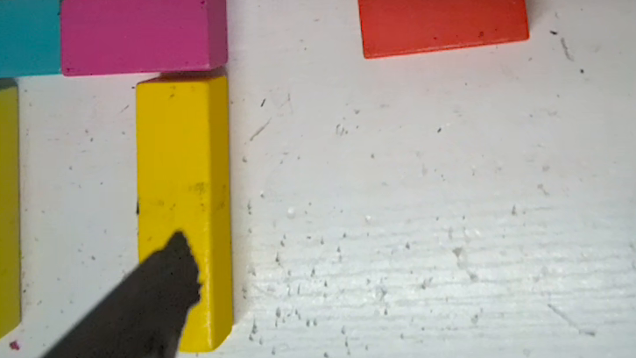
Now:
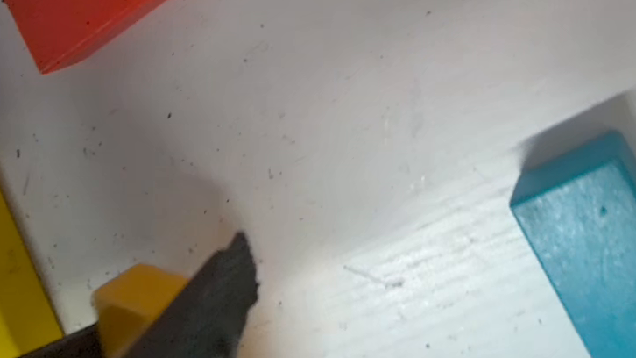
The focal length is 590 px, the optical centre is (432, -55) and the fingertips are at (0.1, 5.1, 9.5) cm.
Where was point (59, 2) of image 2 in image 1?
[412, 11]
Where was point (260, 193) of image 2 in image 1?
[497, 221]
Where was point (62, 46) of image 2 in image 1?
[397, 45]
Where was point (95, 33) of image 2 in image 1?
[432, 48]
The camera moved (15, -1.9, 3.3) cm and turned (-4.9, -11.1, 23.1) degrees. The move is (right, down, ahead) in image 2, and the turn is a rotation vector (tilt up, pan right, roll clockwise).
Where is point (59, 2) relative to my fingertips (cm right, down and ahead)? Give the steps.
Match in image 1: (412, 11)
Lens distortion: small
With the camera's turn undone = (412, 11) rotated by (4.9, 11.1, -23.1) degrees = (542, -58)
Shift in x = 542 - 59 = 483 px
Pixels from centre = 542 - 432 = 110 px
Depth = (focal length * move right - pixels from centre * move ahead) / shift = (590 * 15 - 110 * 3.3) / 483 = (8850 - 363) / 483 = 8487 / 483 = 17.6 cm
Right of the camera = (x - centre x) * depth / focal length = (59 - 432) * 17.6 / 590 = -11.1 cm
Down from the camera = (y - centre y) * depth / focal length = (2 - (-55)) * 17.6 / 590 = 1.7 cm
Offset = (right, down, depth) - fingertips = (-11.1, 1.7, 17.6) - (0.1, 5.1, 9.5) = (-11.2, -3.4, 8.1) cm
Between the fingers? no
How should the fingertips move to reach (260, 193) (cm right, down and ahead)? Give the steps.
Match in image 1: (497, 221)
Lens distortion: small
With the camera's turn undone = (497, 221) rotated by (4.9, 11.1, -23.1) degrees = (707, 106)
Shift in x = 707 - 260 = 447 px
Pixels from centre = 707 - 432 = 275 px
Depth = (focal length * move right - pixels from centre * move ahead) / shift = (590 * 15 - 275 * 3.3) / 447 = (8850 - 907.5) / 447 = 7942.5 / 447 = 17.8 cm
Right of the camera: about -5.2 cm
Down from the camera: about 7.0 cm
Offset = (right, down, depth) - fingertips = (-5.2, 7.0, 17.8) - (0.1, 5.1, 9.5) = (-5.3, 1.9, 8.3) cm
Between the fingers? no
